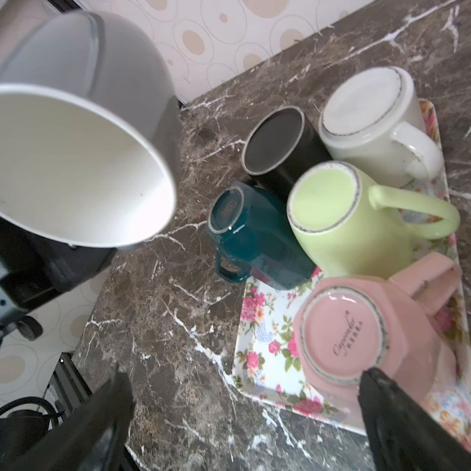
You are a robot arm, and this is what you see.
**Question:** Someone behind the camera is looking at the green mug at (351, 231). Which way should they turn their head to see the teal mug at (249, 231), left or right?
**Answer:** left

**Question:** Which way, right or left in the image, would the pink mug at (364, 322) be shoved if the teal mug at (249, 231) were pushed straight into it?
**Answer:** right

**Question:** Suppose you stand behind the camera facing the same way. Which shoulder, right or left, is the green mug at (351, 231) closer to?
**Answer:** right

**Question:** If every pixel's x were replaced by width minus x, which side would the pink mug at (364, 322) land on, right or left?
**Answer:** left

